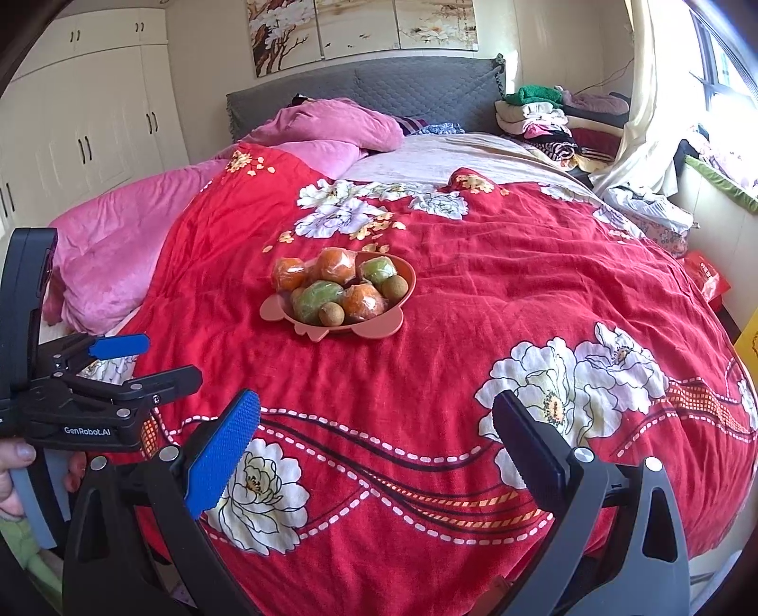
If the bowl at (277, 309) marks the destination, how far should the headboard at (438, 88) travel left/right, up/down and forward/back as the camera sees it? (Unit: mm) Left 543 mm; down 1550 mm; back 1251 mm
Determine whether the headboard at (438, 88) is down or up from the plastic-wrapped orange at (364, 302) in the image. Up
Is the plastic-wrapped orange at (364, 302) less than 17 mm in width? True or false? False
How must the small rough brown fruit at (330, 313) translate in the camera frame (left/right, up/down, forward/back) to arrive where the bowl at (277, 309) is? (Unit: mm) Left 63 mm; up 4 mm; forward 35 mm
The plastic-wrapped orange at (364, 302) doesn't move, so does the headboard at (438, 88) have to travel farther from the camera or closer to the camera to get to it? Closer
